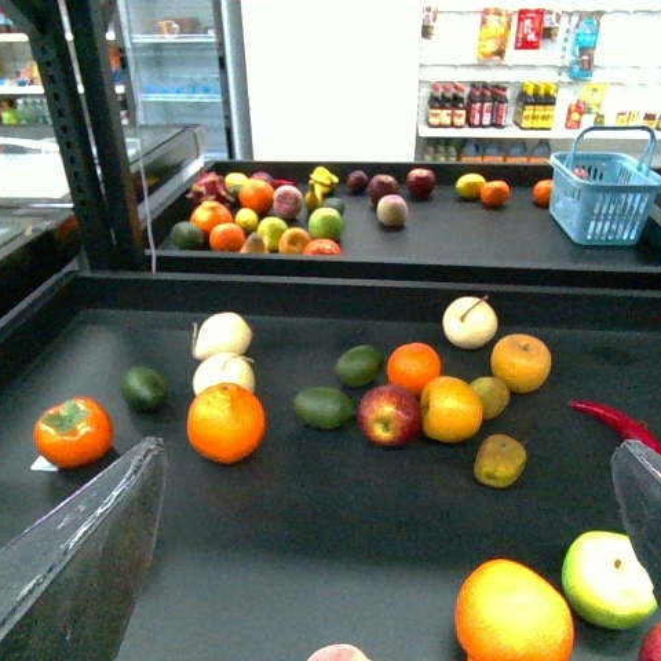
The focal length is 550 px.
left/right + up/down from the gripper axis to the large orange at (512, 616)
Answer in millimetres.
Move 130 millimetres to the right and 342 millimetres down.

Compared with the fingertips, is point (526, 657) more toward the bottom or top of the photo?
Point (526, 657) is nearer the bottom of the photo than the fingertips.

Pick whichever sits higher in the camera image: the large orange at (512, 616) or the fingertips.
In the camera image, the fingertips appear higher than the large orange at (512, 616).

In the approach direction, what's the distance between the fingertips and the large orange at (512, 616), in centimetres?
Something like 19.0 centimetres.

